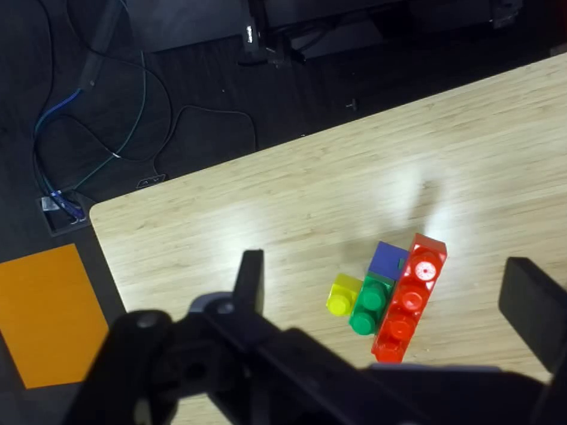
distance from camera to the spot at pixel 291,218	24 in
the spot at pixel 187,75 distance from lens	61 in
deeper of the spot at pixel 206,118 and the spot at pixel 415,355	the spot at pixel 206,118
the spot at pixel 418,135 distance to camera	21 in
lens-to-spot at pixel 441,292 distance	23 in
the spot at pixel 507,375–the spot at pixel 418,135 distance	19 in
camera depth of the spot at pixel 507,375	4 in
